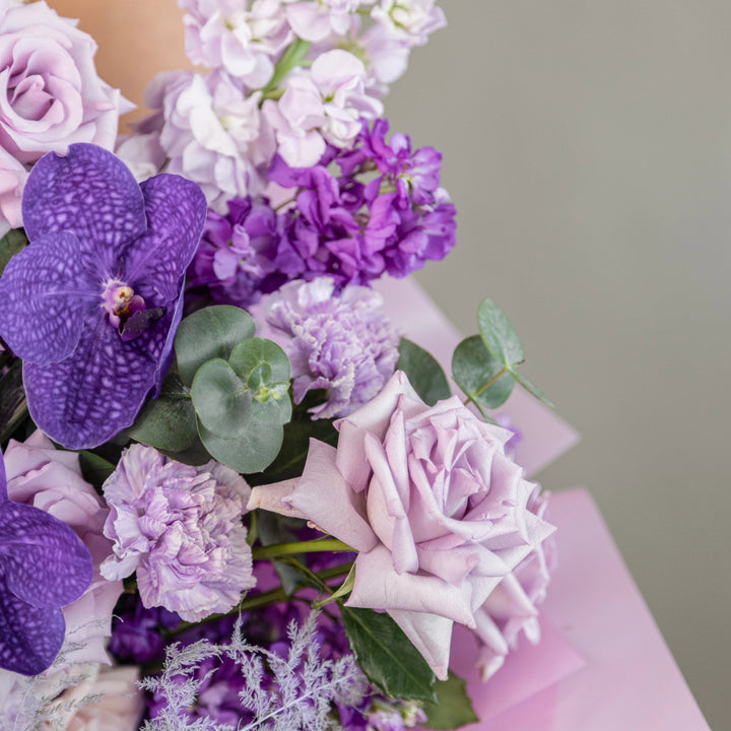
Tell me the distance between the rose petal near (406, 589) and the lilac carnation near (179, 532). 77 millimeters
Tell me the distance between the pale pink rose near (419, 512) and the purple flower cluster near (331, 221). 138 millimeters
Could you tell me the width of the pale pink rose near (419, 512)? 86 millimeters
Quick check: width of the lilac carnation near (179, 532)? 61 millimeters
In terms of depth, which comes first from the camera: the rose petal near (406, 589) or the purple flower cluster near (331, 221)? the rose petal
